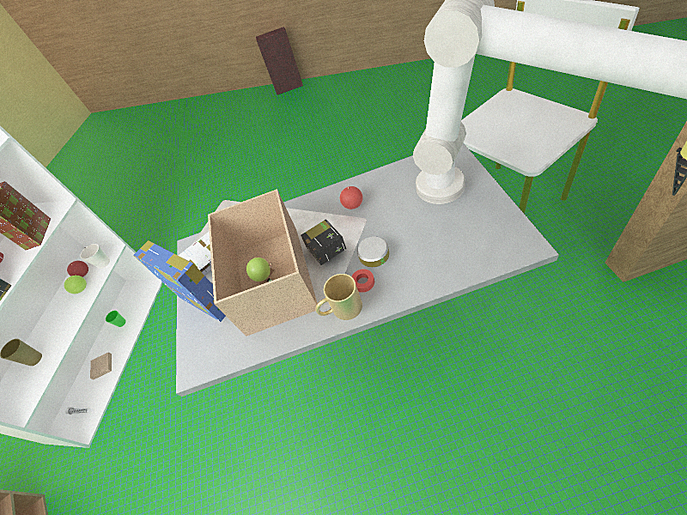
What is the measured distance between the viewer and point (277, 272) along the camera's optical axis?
3.493 feet

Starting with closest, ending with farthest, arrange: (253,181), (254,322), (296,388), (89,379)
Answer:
(254,322) < (296,388) < (89,379) < (253,181)

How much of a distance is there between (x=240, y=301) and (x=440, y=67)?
26.49 inches

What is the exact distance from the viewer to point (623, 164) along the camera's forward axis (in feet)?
6.246

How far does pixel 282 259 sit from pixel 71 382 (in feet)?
4.805

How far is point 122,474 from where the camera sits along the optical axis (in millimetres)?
1516

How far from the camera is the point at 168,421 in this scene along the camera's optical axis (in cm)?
160.8

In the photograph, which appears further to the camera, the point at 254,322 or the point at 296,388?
the point at 296,388

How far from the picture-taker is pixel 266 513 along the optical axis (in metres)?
1.327

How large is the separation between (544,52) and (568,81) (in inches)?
83.81

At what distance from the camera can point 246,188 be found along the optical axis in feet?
7.997

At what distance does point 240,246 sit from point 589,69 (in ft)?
3.062

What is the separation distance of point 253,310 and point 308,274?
199 mm

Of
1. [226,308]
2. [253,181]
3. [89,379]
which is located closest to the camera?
[226,308]

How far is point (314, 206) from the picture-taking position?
1198 mm

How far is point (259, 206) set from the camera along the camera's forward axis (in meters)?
1.041

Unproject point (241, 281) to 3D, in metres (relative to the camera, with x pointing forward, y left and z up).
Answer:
(1.072, 0.290, -0.070)

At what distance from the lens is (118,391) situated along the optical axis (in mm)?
1746

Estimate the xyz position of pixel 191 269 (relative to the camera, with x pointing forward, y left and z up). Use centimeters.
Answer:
(86.8, 35.2, -2.9)

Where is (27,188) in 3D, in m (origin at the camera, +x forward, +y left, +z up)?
(1.578, 1.328, 0.290)

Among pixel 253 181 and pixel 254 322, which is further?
pixel 253 181

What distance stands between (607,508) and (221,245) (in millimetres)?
1392

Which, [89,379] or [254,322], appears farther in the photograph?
[89,379]
